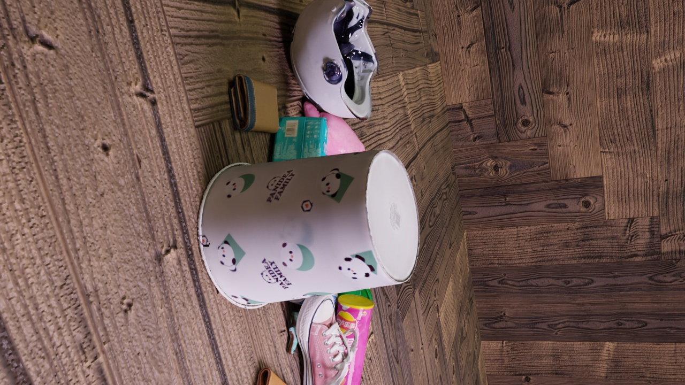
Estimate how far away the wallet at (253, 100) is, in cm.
83.0
